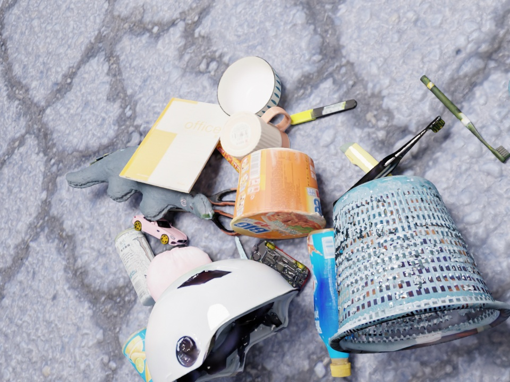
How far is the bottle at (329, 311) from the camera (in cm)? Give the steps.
Edge pixels: (318, 229), (337, 377)
Actual size ≈ 22.9 cm
Apparent size = sqrt((337 - 318)^2 + (377 - 229)^2) = 149 px
Focal length ≈ 490 px
Distance from the camera = focal length * actual size / apparent size = 490 * 22.9 / 149 = 75.3 cm
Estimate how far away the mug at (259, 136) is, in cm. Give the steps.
Edge pixels: (219, 141), (290, 123)
Actual size ≈ 12.4 cm
Apparent size = sqrt((290 - 219)^2 + (141 - 123)^2) = 73 px
Distance from the camera = focal length * actual size / apparent size = 490 * 12.4 / 73 = 83.2 cm
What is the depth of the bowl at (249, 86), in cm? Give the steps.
Edge pixels: (217, 88), (281, 88)
Actual size ≈ 11.6 cm
Apparent size = 281 - 217 = 64 px
Distance from the camera = focal length * actual size / apparent size = 490 * 11.6 / 64 = 88.8 cm
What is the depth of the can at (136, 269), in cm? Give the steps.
Edge pixels: (121, 231), (154, 303)
Actual size ≈ 15.0 cm
Apparent size = sqrt((154 - 121)^2 + (303 - 231)^2) = 79 px
Distance from the camera = focal length * actual size / apparent size = 490 * 15.0 / 79 = 93.0 cm
